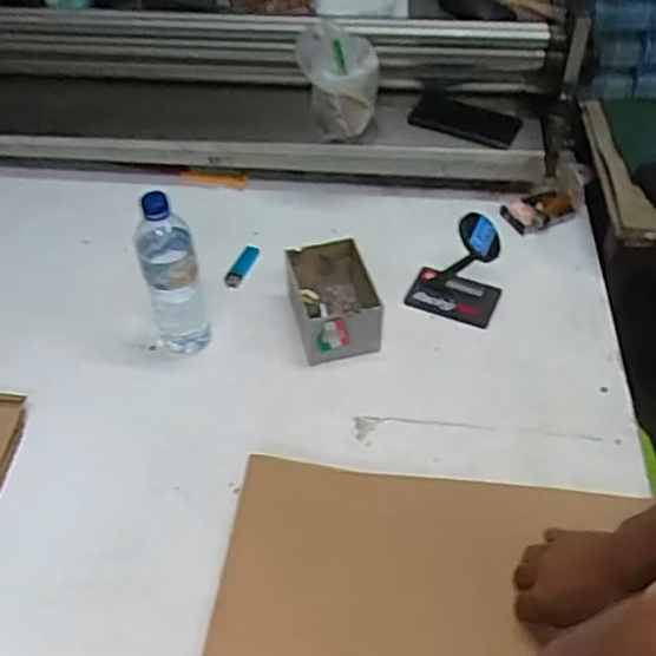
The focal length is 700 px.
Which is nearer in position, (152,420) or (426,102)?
(152,420)

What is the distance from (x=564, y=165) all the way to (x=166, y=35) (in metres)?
0.631

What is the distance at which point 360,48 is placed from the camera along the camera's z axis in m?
0.992

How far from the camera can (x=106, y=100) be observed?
1.214 metres

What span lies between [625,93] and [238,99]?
1.992 ft

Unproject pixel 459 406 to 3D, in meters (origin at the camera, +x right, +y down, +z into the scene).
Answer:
(0.156, 0.093, 0.835)

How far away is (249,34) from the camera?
3.427 ft

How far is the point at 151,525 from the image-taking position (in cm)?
74.6

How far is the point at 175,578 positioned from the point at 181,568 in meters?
0.012

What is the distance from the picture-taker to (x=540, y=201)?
1.049 metres

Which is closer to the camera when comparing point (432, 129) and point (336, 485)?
point (336, 485)

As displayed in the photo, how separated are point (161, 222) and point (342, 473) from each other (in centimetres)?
33.7

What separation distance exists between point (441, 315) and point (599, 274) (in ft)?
0.766

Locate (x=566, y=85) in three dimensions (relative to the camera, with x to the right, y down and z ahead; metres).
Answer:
(0.336, -0.341, 0.988)

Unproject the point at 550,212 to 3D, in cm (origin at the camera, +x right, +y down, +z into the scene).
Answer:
(32.6, -16.8, 103.0)

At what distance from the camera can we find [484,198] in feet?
3.568

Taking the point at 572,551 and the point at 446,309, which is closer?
the point at 572,551

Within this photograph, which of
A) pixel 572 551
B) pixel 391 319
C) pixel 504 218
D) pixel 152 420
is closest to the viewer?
pixel 572 551

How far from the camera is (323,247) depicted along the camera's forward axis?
3.017 feet

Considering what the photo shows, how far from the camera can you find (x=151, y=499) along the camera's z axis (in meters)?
0.765

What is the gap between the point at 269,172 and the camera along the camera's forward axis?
111.8cm

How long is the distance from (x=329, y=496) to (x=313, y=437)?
4.64 inches

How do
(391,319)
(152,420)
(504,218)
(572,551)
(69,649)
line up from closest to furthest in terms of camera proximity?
(572,551) < (69,649) < (152,420) < (391,319) < (504,218)
